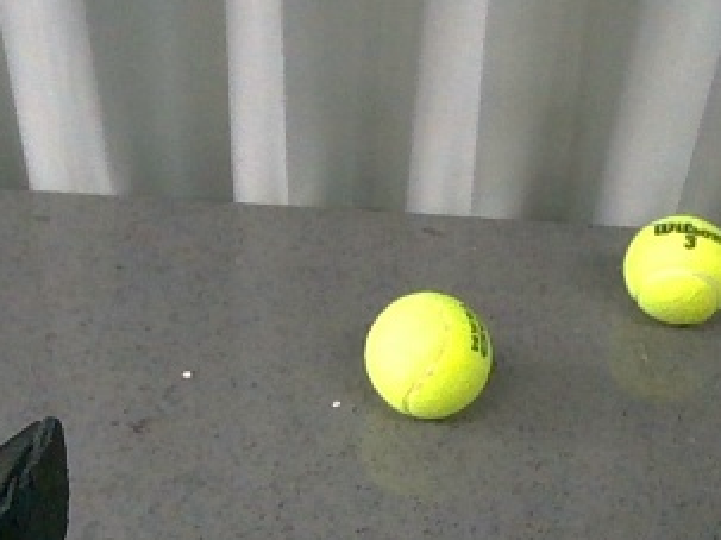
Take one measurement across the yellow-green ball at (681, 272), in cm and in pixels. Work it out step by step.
True size: about 6.8 cm
Endpoints: (681, 215), (681, 324)
Size in pixels = 324 - 215 = 109 px
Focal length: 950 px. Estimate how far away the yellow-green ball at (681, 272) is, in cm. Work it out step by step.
Distance = focal length * true size / size in pixels = 950 * 6.8 / 109 = 59.3 cm
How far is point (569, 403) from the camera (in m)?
0.53
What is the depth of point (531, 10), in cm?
62.9
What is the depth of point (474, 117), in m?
0.67
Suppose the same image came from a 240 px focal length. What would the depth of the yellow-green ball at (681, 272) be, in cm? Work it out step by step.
Distance = focal length * true size / size in pixels = 240 * 6.8 / 109 = 15.0 cm
